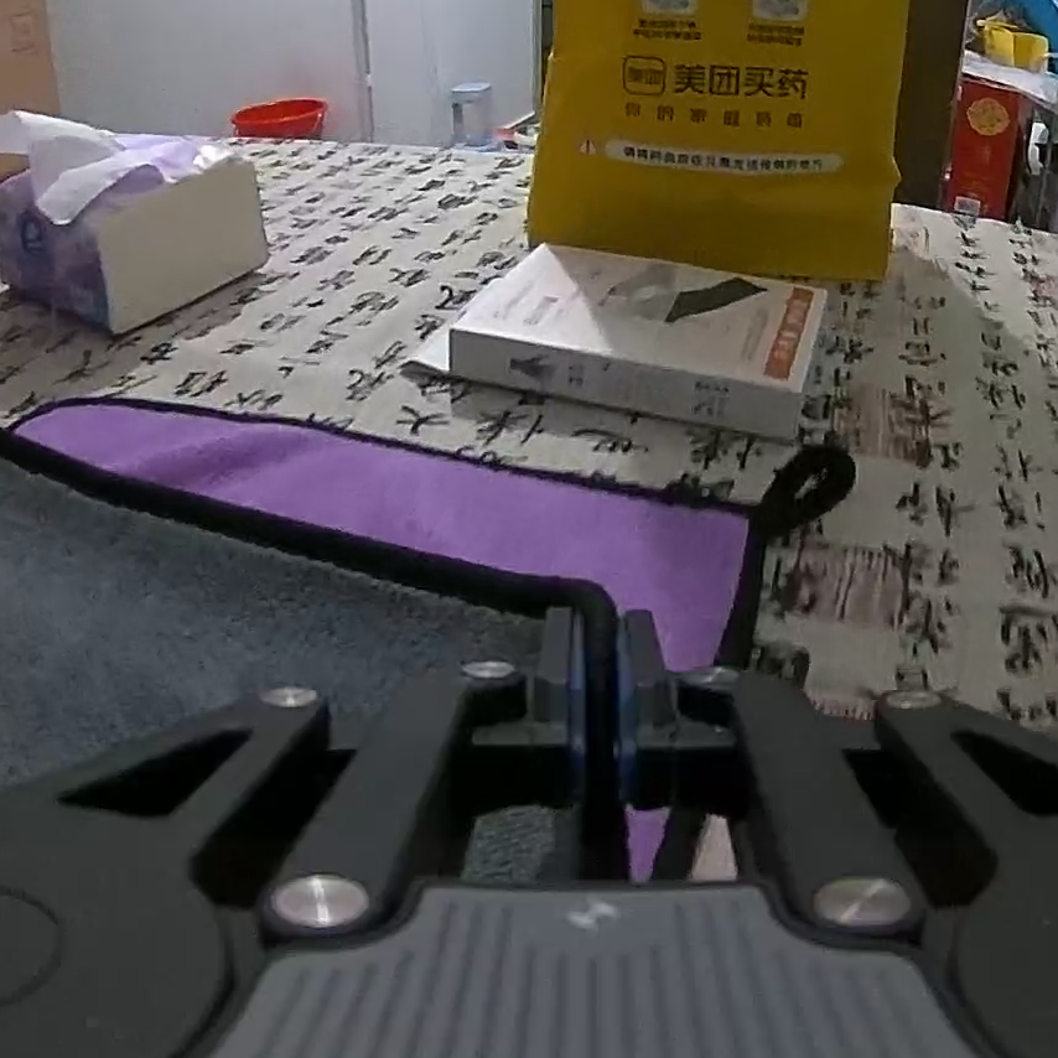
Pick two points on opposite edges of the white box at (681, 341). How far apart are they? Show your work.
Actual span ≈ 12.9 cm
Edge pixels: (471, 303), (809, 365)
Apparent span = √((809 − 471)² + (365 − 303)²) = 344 px
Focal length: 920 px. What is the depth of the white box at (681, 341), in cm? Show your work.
Depth = focal length × actual span / apparent span = 920 × 12.9 / 344 = 34.5 cm
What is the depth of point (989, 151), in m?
1.632
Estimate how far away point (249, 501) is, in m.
0.271
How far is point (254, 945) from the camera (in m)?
0.052
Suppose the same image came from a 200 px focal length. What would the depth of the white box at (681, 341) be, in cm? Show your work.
Depth = focal length × actual span / apparent span = 200 × 12.9 / 344 = 7.5 cm
